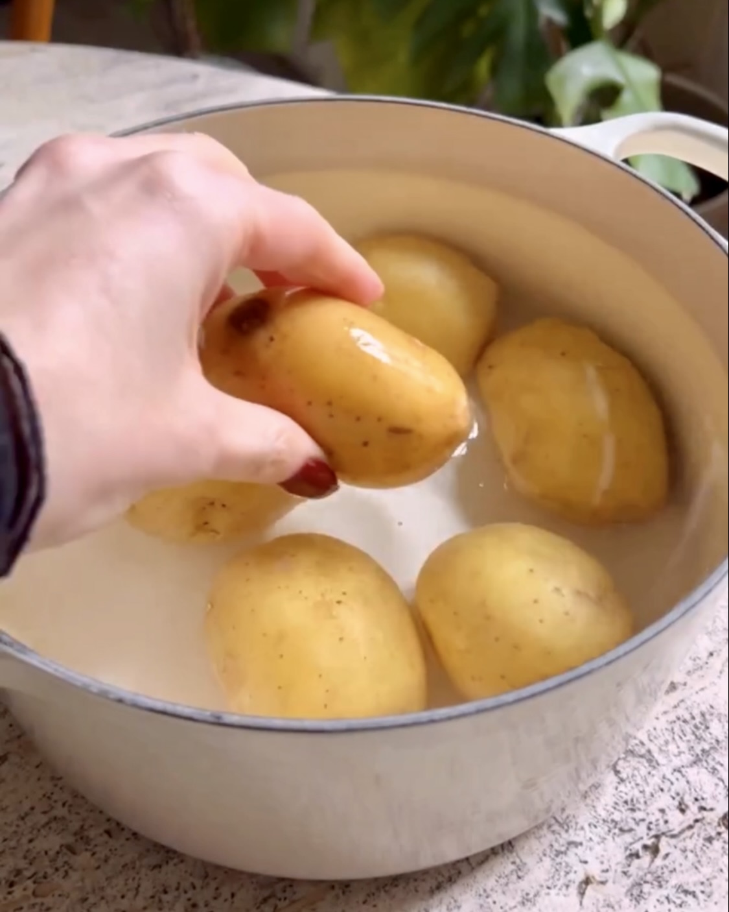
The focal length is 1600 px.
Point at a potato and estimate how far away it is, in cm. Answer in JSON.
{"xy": [341, 382], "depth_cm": 52.5}
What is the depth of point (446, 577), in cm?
52.4
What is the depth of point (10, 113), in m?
0.683
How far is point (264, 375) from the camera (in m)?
0.532
